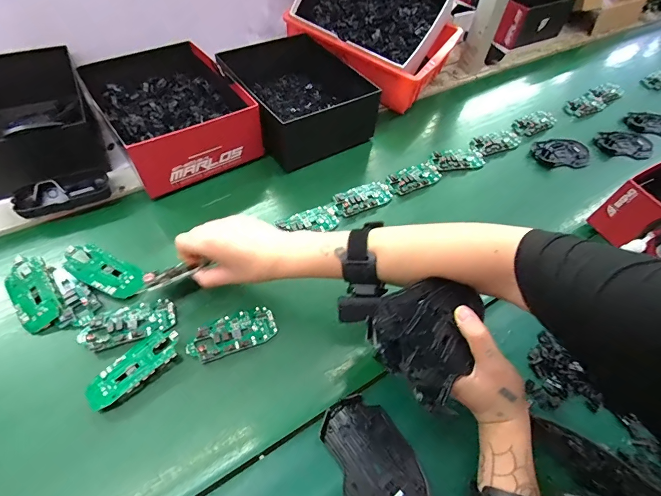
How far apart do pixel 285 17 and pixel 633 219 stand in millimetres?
659

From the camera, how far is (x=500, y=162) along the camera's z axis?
63.8 cm

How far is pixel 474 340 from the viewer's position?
1.023ft

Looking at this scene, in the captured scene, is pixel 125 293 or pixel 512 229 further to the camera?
pixel 125 293

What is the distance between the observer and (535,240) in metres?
0.316

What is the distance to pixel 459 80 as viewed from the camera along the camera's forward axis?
2.545ft

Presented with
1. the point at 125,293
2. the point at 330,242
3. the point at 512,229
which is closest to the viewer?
the point at 512,229

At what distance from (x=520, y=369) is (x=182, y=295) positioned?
40.8 cm

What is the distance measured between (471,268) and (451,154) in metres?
0.365

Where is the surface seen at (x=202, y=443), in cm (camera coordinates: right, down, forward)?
(-12.5, 19.0, 35.1)

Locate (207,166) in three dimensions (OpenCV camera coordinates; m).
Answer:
(-0.183, -0.120, 0.536)

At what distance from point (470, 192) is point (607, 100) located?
18.36 inches

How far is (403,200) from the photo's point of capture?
0.564 m

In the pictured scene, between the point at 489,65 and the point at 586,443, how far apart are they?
0.779m

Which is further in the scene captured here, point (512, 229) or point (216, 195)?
point (216, 195)

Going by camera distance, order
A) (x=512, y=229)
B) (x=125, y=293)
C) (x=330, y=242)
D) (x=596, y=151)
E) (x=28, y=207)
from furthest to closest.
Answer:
(x=596, y=151)
(x=28, y=207)
(x=125, y=293)
(x=330, y=242)
(x=512, y=229)

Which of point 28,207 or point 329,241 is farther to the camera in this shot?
point 28,207

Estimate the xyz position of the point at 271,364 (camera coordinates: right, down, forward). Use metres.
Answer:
(-0.066, 0.128, 0.399)

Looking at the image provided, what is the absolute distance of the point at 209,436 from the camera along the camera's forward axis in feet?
1.165

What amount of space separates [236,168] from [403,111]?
13.24 inches

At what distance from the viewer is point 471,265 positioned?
1.066 feet

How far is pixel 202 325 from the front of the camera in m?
0.409

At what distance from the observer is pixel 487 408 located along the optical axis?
0.322m
